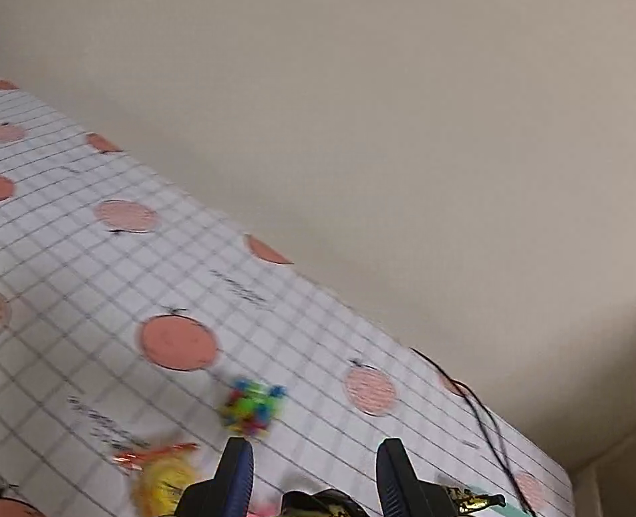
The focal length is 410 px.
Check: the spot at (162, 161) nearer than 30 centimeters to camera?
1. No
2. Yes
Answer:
1
